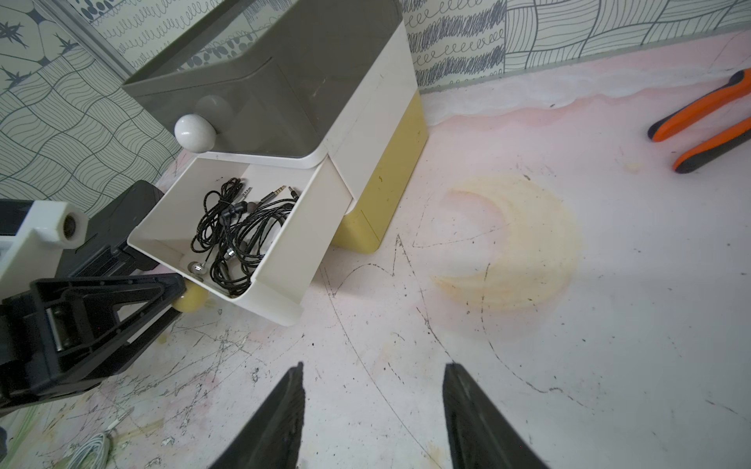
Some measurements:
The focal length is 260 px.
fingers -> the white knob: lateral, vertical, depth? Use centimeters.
14.3 cm left, 6.0 cm up, 15.4 cm forward
